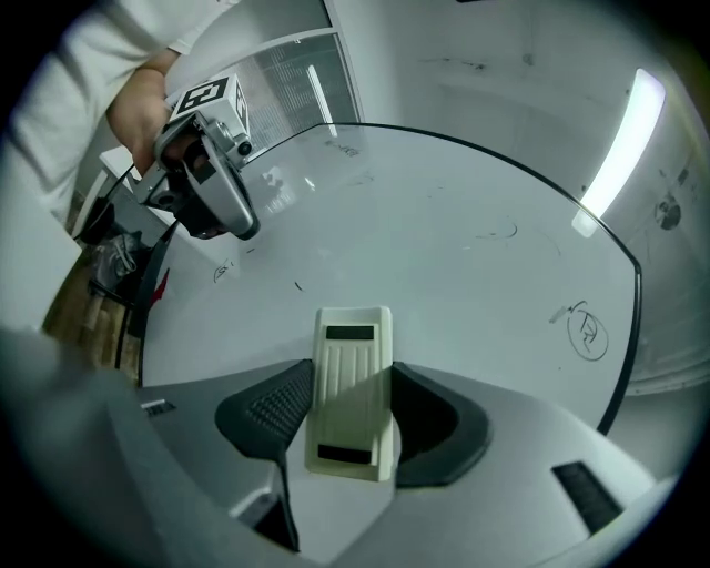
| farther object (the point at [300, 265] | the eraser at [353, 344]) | the point at [300, 265] |
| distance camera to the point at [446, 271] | 5.9 inches |
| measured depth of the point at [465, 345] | 4.6 inches |
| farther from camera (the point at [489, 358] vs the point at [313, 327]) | the point at [313, 327] |
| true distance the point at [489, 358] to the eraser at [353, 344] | 4.4 inches |
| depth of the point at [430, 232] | 6.9 inches |
